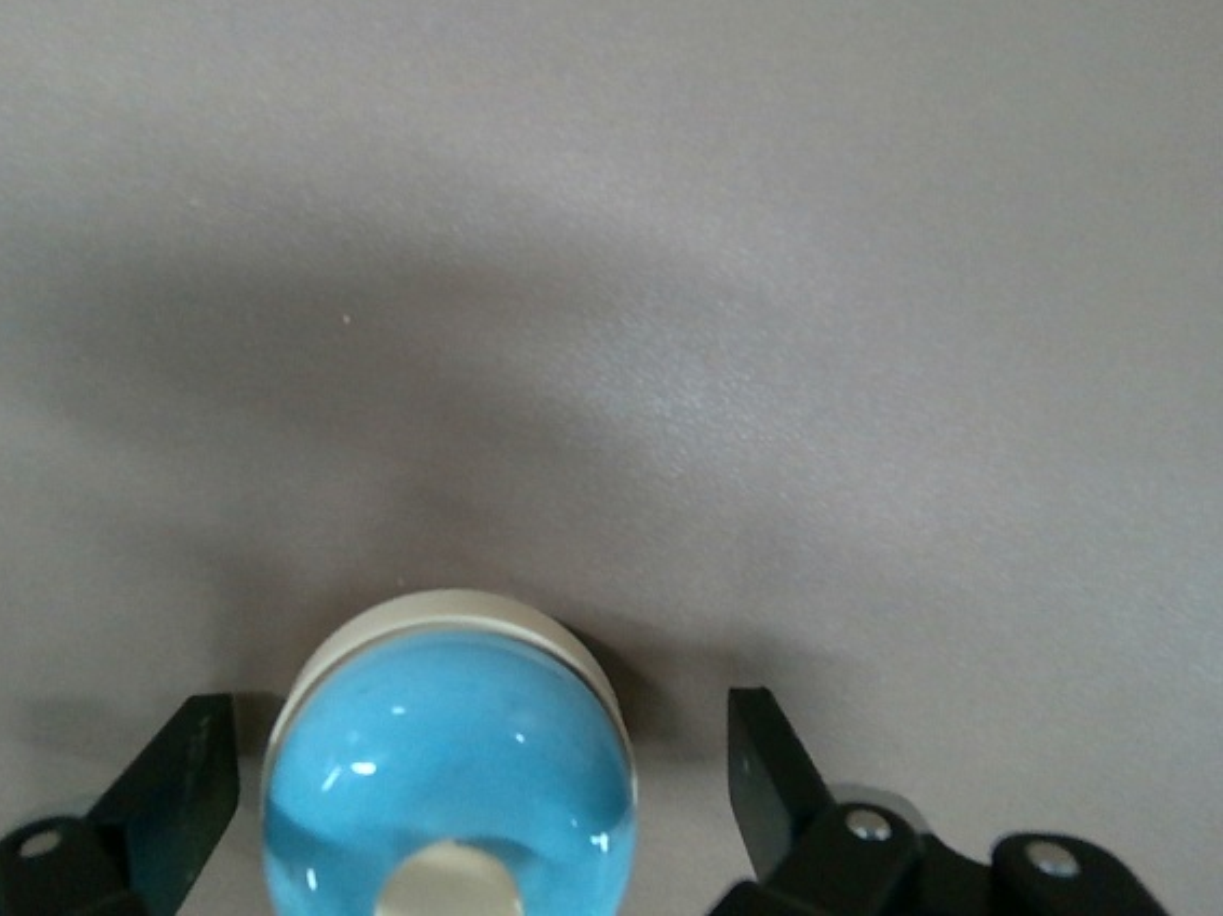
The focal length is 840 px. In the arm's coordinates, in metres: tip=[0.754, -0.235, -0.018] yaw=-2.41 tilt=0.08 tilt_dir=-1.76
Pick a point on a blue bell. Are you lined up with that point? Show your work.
Blue bell: pixel (448, 783)
Where the gripper would land: (481, 705)
Offset right in the picture ≈ -0.006 m
Offset up in the picture ≈ 0.010 m (as if seen from straight overhead; perspective puts the point's pixel below the landing spot)
Picture right, in the arm's axes = (cos(yaw), sin(yaw)) = (cos(-2.41), sin(-2.41)) = (-0.744, -0.668)
Picture up, in the arm's axes = (-sin(yaw), cos(yaw)) = (0.668, -0.744)
Move = offset right × picture right + offset up × picture up = -0.006 × (-0.744, -0.668) + 0.010 × (0.668, -0.744) = (0.011, -0.003) m
New position = tip + move = (0.754, -0.235) + (0.011, -0.003) = (0.765, -0.238) m
Distance to move = √(0.011² + (-0.003)²) = 0.011 m
Lined up (within 0.02 m)? 0.011 < 0.02, so yes
